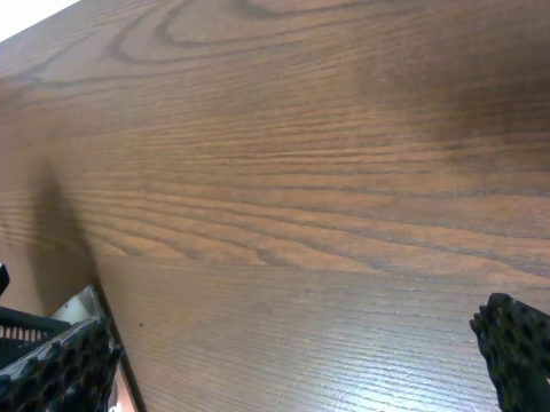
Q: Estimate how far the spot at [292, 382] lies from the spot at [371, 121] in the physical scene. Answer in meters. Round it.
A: 0.20 meters
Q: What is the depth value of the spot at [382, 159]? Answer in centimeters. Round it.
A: 26 centimeters
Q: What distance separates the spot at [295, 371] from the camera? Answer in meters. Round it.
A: 0.27 meters
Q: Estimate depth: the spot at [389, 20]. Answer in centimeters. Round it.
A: 28 centimeters
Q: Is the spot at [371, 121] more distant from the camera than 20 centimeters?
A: yep
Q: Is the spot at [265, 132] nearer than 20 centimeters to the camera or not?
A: nope
